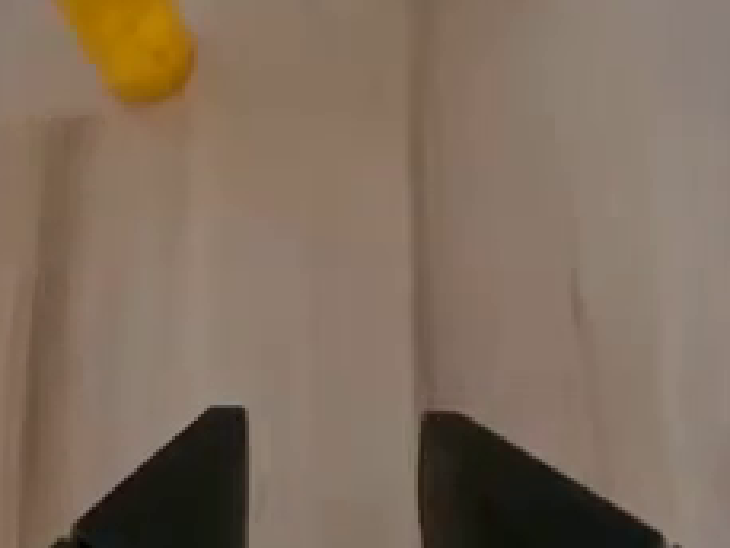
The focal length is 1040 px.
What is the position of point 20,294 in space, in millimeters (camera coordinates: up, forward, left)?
(-4, 219, 75)

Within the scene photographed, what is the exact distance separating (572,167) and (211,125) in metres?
0.078

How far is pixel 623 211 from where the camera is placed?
0.716ft

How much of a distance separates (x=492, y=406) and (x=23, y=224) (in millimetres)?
109

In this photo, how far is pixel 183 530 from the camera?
7.5 centimetres

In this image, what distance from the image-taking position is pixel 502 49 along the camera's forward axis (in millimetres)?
232

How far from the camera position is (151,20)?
0.204 m

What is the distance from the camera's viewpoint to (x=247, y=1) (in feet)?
0.785

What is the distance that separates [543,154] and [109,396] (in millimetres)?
104

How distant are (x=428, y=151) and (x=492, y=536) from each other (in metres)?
0.149

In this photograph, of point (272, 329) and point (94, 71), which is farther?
point (94, 71)

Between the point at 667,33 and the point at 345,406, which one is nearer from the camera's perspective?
the point at 345,406

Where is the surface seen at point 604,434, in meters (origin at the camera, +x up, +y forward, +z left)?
(-0.031, 0.204, -0.045)

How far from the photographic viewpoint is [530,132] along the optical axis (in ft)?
0.738

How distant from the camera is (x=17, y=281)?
22.0cm

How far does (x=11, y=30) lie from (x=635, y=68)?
0.470 feet

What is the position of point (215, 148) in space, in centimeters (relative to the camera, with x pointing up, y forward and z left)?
(2.8, 22.8, 3.4)

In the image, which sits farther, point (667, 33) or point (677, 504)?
point (667, 33)

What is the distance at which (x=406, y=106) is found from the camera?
228 millimetres

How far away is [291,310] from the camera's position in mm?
215

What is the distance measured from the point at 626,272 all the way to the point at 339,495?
0.073 metres
